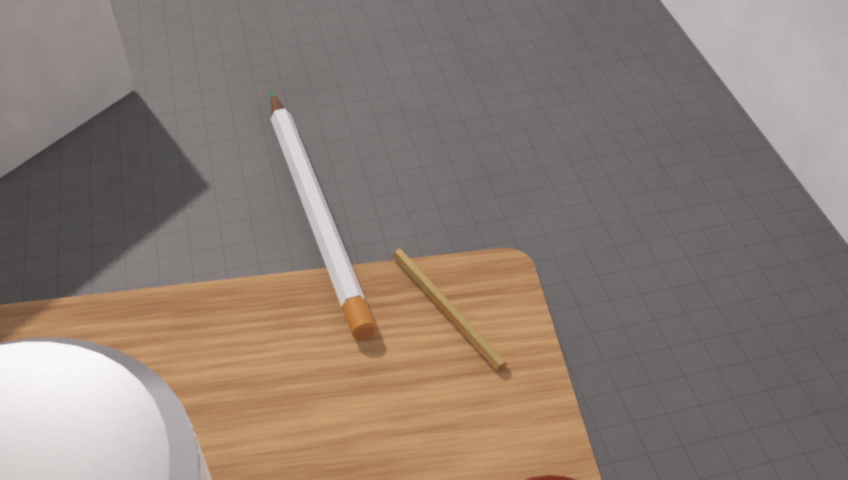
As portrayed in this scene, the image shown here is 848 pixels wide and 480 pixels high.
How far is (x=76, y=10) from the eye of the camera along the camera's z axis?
35.9 cm

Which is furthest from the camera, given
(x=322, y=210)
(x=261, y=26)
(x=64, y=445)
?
(x=261, y=26)

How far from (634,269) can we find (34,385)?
233mm

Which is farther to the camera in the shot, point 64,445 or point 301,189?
point 301,189

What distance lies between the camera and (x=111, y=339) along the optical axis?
31.2 centimetres

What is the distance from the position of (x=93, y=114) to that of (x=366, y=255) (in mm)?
146

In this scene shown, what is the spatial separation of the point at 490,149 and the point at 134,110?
0.521 feet

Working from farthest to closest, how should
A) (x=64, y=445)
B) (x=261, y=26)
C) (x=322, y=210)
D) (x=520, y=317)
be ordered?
(x=261, y=26)
(x=322, y=210)
(x=520, y=317)
(x=64, y=445)

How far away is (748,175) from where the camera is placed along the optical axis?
14.61 inches

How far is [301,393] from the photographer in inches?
11.73

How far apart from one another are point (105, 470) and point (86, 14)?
0.879 ft

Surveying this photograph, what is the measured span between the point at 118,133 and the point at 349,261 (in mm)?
131

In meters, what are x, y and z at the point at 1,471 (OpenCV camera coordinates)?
(-0.069, 0.038, 0.146)

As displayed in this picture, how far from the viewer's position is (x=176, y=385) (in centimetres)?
30.0

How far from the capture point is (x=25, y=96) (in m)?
0.358

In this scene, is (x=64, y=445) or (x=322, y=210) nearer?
(x=64, y=445)

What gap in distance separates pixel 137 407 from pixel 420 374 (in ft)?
0.518

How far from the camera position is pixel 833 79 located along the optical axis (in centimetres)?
42.0

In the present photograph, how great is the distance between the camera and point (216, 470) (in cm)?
27.9

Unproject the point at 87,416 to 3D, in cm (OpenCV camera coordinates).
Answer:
(-5.7, 3.0, 15.2)

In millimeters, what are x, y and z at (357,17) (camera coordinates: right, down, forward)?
(-33, -111, 446)

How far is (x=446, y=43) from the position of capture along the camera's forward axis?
0.431 m
